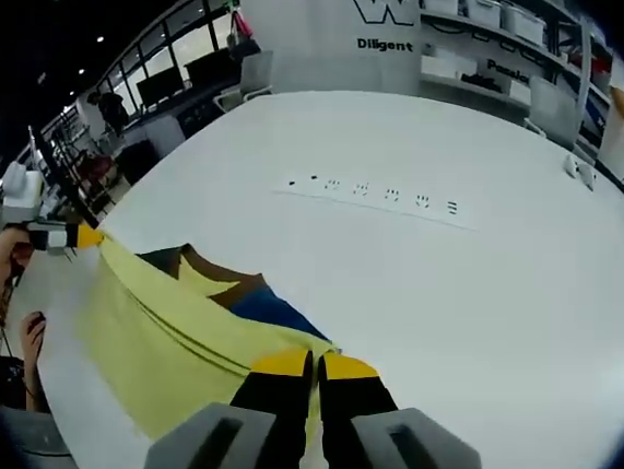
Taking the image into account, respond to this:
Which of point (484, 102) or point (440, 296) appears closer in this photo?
point (440, 296)

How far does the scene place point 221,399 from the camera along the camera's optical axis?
13.8 centimetres

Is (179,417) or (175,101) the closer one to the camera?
(179,417)

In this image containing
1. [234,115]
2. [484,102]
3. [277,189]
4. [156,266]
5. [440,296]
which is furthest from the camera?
[484,102]

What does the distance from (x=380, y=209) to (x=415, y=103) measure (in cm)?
53.5

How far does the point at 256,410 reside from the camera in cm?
5.7

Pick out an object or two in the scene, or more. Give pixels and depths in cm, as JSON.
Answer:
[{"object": "power strip", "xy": [380, 195], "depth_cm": 29.3}]

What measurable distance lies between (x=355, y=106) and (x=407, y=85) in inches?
72.74

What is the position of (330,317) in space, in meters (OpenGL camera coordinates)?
(0.016, -0.073, -0.193)

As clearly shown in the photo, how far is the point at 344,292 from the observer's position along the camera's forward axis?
20.8 centimetres

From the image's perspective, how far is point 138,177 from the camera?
1963 mm

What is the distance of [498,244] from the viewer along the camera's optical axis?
21.3cm

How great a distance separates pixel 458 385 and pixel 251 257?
0.244 meters

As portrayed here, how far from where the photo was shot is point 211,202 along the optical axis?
1.115 feet

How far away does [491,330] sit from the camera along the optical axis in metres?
0.152

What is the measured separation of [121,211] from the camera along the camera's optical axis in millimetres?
400

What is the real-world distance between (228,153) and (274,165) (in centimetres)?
15.0

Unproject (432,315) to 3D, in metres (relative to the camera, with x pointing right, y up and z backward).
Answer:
(0.108, -0.071, -0.177)
